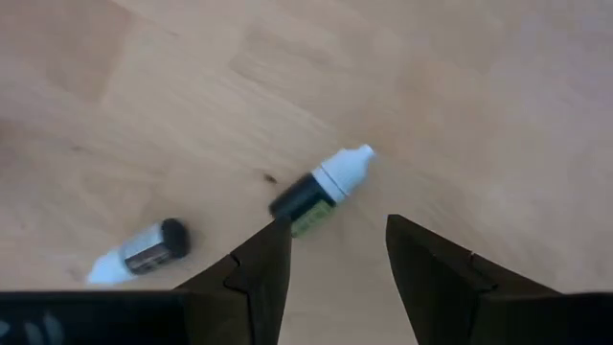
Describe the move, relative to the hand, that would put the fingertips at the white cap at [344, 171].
0.004 metres to the right, 0.012 metres up and 0.025 metres forward

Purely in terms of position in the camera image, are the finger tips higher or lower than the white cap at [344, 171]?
lower

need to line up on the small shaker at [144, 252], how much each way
0.083 metres to the left and 0.025 metres down

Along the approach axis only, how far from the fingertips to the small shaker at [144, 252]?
approx. 0.019 metres

